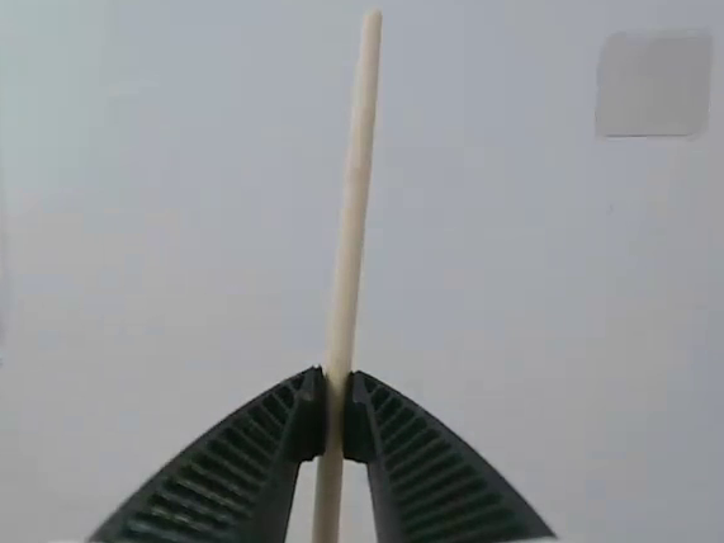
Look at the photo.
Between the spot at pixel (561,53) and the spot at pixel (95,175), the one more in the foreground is the spot at pixel (561,53).
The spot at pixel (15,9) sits 44.1 centimetres from the camera.
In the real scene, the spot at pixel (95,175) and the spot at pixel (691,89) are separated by 39.8 centimetres, point to point.
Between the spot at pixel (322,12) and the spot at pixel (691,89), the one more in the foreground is the spot at pixel (691,89).
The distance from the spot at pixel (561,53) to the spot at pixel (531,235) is 10.0 centimetres.
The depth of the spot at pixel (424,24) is 33.8 centimetres.
